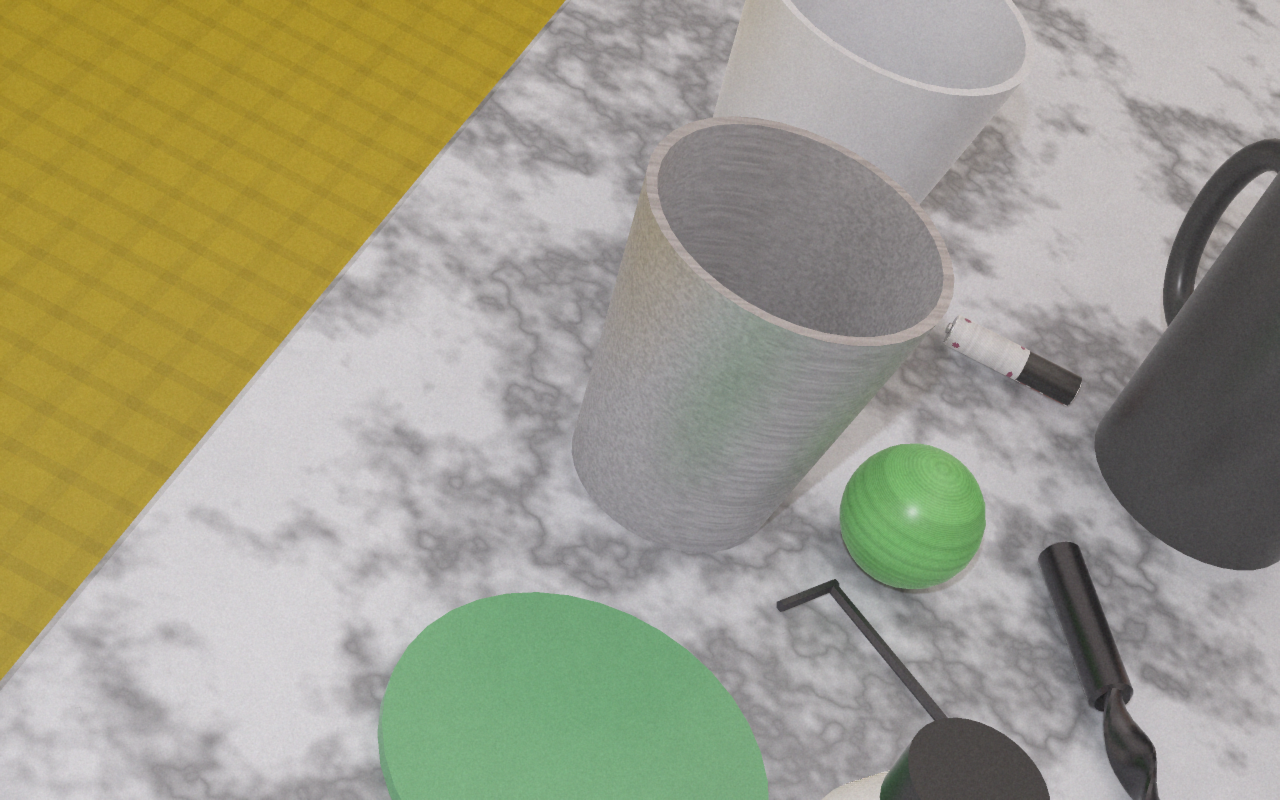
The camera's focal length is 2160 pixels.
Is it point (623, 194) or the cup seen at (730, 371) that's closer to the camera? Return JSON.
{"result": "cup seen at (730, 371)"}
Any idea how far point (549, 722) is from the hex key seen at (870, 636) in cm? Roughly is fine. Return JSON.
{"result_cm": 10}
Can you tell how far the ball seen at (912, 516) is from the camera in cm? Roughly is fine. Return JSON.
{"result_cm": 57}
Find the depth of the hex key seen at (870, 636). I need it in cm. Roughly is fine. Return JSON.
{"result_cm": 58}
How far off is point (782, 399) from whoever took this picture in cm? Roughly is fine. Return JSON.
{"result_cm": 53}
